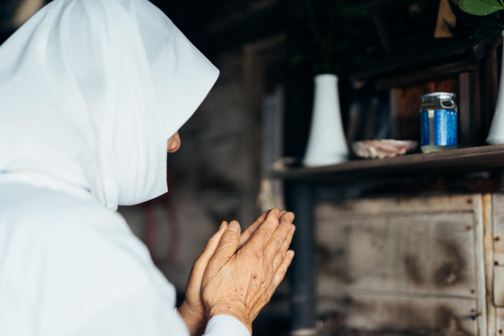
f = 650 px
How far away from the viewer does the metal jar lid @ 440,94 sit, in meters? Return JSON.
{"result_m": 1.085}
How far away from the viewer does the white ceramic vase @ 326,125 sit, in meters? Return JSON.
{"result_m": 1.302}
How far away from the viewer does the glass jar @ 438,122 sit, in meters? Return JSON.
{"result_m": 1.066}
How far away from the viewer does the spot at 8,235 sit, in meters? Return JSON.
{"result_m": 0.788}
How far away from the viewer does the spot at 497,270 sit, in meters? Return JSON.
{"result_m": 1.168}
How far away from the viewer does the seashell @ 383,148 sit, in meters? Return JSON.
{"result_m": 1.137}
